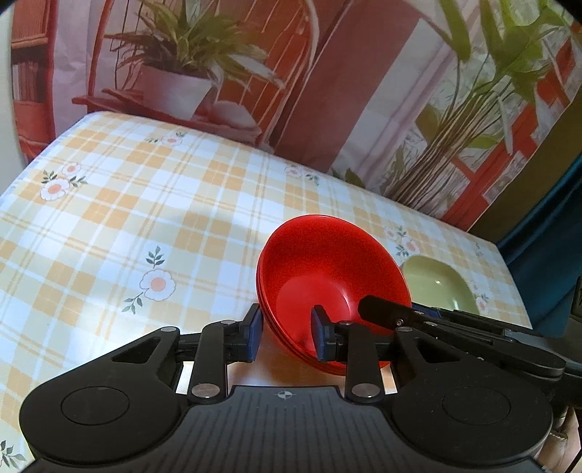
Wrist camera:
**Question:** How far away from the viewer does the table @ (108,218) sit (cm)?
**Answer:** Roughly 25.1 centimetres.

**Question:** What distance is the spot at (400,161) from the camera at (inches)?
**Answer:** Around 20.3 inches.

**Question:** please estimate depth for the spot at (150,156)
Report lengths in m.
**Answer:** 0.333 metres or so.

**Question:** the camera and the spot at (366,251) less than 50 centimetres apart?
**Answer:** Yes

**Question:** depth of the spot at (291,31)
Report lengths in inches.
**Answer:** Approximately 13.5 inches.

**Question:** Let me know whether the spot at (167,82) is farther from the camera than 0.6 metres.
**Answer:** No

